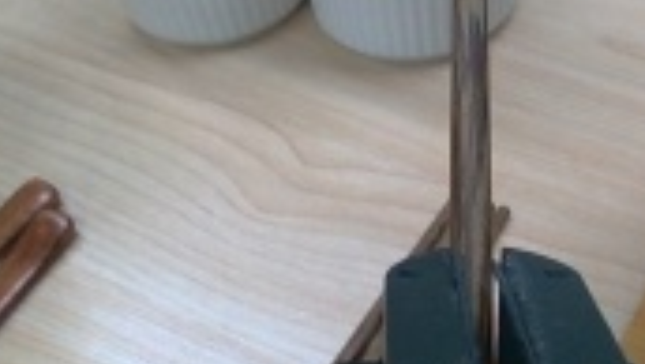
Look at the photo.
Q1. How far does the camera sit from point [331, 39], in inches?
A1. about 13.6 inches

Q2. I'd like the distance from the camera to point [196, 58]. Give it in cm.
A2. about 35.2 centimeters

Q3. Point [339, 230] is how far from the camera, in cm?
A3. about 27.9 centimeters

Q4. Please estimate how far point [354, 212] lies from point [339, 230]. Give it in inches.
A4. about 0.4 inches

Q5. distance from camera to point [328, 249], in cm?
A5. about 27.4 centimeters

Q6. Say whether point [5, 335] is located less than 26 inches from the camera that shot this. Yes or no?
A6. yes

